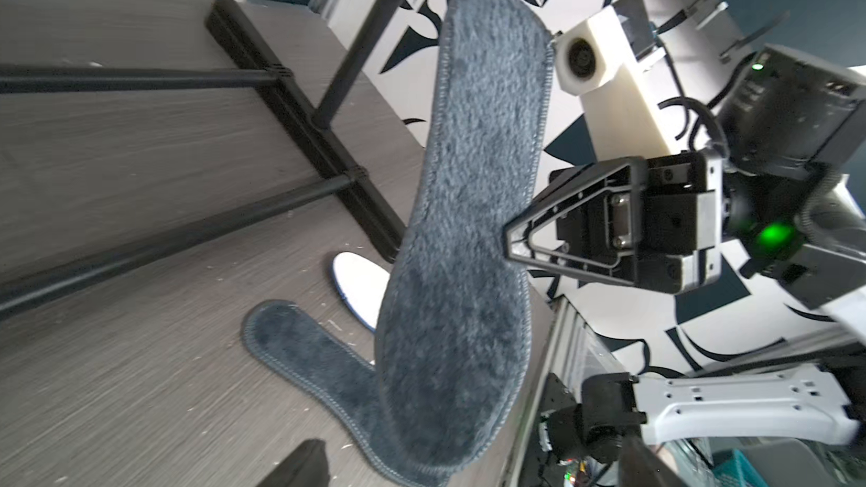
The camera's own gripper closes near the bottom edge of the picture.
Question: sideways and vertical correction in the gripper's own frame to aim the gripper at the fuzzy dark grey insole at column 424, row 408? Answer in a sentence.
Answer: The sideways and vertical offset from the gripper's axis to the fuzzy dark grey insole at column 424, row 408 is 21 millimeters to the left and 64 millimeters down.

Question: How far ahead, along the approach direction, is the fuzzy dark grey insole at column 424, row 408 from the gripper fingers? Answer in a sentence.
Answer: Measured along the approach axis, the fingertips are short of the fuzzy dark grey insole at column 424, row 408 by 75 millimeters.

